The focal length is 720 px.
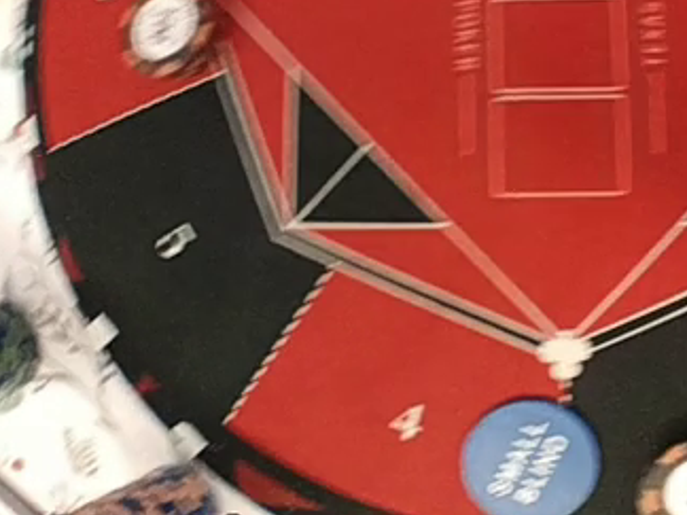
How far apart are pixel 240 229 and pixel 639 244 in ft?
0.482

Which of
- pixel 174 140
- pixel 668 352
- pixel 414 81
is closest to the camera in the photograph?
pixel 668 352

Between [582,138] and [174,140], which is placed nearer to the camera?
[582,138]

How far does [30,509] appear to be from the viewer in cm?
31.7

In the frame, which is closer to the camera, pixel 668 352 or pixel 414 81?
pixel 668 352

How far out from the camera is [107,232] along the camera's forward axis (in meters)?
0.294

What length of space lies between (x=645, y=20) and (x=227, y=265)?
18.1cm

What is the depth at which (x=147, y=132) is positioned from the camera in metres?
0.287

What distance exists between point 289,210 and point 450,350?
0.257 ft

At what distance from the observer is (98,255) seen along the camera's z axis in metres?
0.296

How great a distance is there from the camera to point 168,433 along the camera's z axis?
0.289 meters

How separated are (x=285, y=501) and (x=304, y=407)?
0.040 m

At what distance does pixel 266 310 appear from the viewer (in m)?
0.274

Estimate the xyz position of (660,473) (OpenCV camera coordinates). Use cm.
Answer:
(10.4, 7.6, 22.2)

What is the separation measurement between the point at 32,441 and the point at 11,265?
0.265 ft

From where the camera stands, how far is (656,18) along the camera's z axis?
0.229 metres

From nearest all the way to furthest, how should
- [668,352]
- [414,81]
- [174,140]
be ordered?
[668,352] < [414,81] < [174,140]

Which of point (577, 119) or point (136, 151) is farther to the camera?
point (136, 151)

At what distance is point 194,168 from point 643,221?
0.560 feet

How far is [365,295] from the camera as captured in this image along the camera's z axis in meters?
0.263

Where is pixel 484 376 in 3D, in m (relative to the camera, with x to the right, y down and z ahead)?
(0.049, 0.043, 0.251)

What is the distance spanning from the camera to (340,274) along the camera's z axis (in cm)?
26.5

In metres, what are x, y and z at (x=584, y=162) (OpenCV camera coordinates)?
(0.083, -0.033, 0.239)
